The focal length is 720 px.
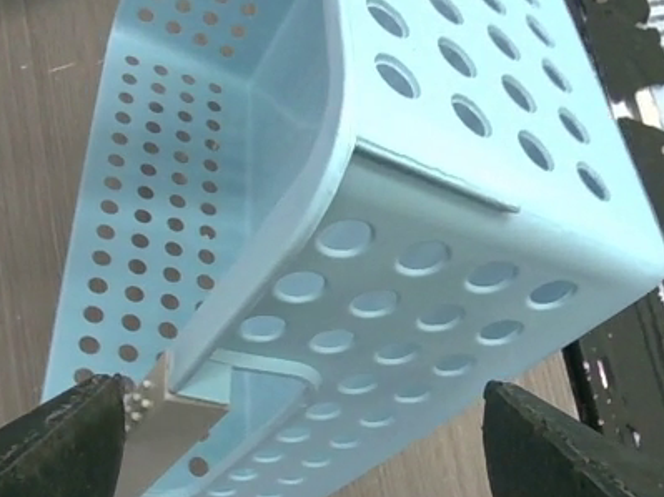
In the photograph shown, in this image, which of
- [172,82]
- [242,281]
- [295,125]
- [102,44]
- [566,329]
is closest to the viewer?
[242,281]

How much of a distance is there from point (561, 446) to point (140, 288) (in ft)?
0.748

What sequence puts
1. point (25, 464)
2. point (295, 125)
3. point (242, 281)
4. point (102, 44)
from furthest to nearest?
1. point (102, 44)
2. point (295, 125)
3. point (242, 281)
4. point (25, 464)

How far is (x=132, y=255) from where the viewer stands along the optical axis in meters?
0.307

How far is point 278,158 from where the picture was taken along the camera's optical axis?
0.336m

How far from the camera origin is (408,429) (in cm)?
18.0

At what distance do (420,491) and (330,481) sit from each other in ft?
0.676

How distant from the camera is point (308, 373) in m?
0.144

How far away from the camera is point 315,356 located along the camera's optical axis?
0.141 metres

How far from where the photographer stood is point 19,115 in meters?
0.456

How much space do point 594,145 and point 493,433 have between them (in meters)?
0.060

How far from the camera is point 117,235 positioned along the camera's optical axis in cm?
31.0

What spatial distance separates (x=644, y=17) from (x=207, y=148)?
0.997ft

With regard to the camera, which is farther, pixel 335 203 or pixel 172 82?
pixel 172 82

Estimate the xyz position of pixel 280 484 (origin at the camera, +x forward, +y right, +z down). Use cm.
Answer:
(19.9, -1.5, 6.7)

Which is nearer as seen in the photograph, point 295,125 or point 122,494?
point 122,494

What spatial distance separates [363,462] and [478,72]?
0.112 m

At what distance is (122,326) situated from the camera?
28.7 cm

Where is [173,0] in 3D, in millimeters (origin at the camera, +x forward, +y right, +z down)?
(363, -78, -121)

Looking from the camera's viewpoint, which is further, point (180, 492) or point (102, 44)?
point (102, 44)

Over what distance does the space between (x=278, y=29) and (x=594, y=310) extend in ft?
0.917

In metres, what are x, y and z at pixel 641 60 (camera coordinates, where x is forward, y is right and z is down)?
(0.470, 0.196, -0.118)

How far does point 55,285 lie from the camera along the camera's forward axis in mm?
423
